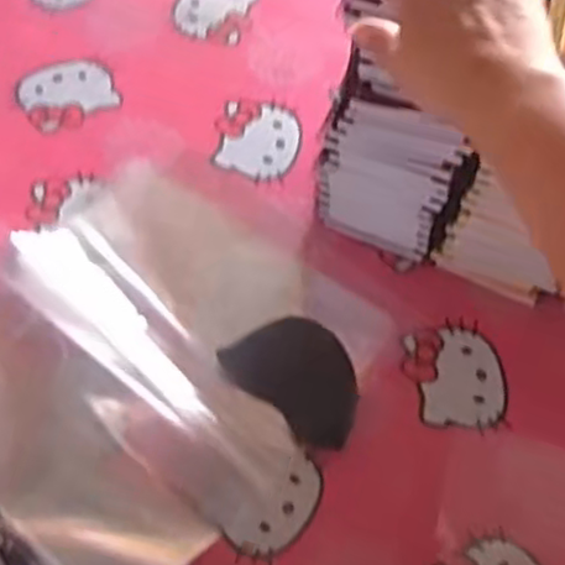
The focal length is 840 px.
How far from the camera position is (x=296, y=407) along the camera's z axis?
587 millimetres

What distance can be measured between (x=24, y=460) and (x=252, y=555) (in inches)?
6.57

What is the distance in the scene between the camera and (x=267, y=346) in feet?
1.971

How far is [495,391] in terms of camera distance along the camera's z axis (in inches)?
23.98

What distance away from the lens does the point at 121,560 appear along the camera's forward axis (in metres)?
0.526

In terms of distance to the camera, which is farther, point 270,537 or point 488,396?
point 488,396

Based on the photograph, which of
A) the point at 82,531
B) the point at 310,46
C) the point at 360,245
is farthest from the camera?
the point at 310,46

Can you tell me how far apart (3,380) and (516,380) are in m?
0.368

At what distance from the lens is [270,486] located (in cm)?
56.7

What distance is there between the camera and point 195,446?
22.82 inches

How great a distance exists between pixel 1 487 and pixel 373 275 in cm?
31.1

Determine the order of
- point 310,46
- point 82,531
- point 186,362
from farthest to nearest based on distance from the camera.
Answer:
point 310,46, point 186,362, point 82,531

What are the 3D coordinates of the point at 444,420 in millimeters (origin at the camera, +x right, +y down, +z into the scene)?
(116, 99, 596)

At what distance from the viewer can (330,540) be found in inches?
21.74

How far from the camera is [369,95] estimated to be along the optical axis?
0.553 meters

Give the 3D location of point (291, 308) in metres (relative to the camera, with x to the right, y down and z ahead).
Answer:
(0.006, 0.020, 0.627)

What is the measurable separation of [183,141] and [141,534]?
0.329 metres

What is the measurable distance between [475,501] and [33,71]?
20.20 inches

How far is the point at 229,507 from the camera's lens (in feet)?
1.836

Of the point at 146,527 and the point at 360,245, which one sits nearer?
the point at 146,527

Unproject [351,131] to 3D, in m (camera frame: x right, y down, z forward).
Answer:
(0.047, -0.102, 0.570)

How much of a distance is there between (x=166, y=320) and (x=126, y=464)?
108 mm

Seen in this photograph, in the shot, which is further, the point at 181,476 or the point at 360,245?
the point at 360,245
